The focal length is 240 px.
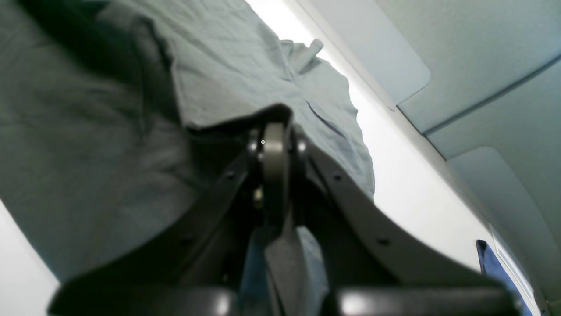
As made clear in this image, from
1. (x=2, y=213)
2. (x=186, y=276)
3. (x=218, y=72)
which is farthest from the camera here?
(x=218, y=72)

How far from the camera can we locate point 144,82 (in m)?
0.169

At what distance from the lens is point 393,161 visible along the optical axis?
1.425ft

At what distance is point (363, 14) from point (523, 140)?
0.464m

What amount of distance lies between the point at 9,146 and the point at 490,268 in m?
0.696

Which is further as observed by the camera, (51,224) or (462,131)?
(462,131)

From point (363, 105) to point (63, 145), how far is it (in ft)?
1.477

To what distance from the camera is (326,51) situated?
48.5 centimetres

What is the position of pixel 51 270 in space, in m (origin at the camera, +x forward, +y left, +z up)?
(0.121, 0.118, -0.057)

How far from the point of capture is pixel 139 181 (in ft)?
0.479

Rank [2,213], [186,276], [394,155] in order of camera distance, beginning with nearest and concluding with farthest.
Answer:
[186,276] < [2,213] < [394,155]

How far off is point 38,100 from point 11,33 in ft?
0.157

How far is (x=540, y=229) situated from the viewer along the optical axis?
2.085 ft

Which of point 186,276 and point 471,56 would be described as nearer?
point 186,276

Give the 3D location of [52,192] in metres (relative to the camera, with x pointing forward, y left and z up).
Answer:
(0.136, 0.132, -0.020)

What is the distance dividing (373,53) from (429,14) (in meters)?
0.125

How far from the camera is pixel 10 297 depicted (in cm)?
10.8

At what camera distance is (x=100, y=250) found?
13.1 centimetres

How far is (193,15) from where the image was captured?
0.282m

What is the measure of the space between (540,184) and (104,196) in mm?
860

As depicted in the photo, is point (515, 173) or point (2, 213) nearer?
point (2, 213)

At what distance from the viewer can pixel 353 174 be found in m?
0.327

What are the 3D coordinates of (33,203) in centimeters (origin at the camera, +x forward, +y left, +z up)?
(12.9, 13.6, -2.5)
